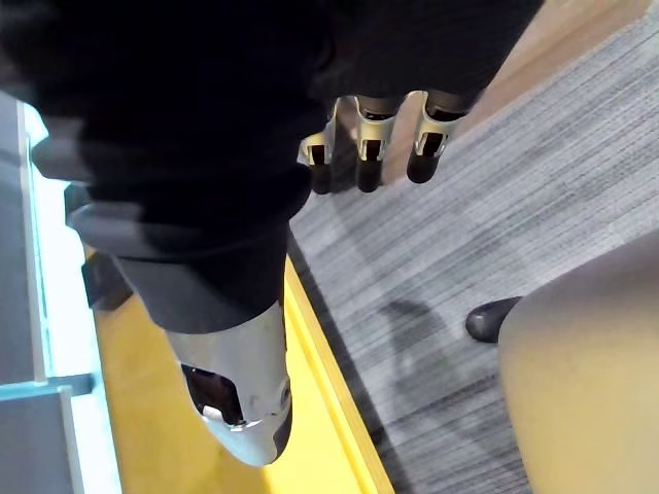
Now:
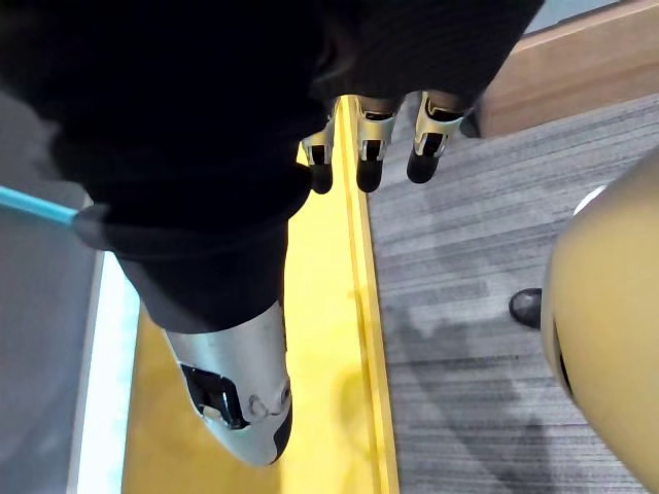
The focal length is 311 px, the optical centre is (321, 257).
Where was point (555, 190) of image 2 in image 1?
[462, 212]
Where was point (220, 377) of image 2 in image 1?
on the gripper
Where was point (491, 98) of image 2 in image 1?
hidden
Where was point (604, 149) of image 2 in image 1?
[488, 163]
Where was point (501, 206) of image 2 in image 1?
[424, 239]
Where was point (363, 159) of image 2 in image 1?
on the gripper
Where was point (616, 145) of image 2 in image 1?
[496, 157]
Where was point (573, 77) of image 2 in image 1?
hidden
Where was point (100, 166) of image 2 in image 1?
on the gripper
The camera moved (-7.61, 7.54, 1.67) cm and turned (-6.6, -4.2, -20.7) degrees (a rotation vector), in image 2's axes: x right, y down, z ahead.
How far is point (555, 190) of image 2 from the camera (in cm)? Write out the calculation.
Match in image 1: (462, 212)
Lens distortion: small
Corrected for the turn = (462, 212) rotated by (6.6, 4.2, 20.7) degrees = (506, 233)
Disparity in x = 506 - 555 = -49 px
Pixels from centre = 506 - 321 = 185 px
Depth = (focal length * move right - pixels from centre * move ahead) / disparity = (311 * (-7.61) - 185 * 1.67) / (-49) = (-2366.71 - 308.95) / (-49) = -2675.66 / (-49) = 54.6 cm
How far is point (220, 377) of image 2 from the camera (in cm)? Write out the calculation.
Match in image 1: it moves with the camera, so can't triangulate
Depth by eye ≈ 6.1 cm
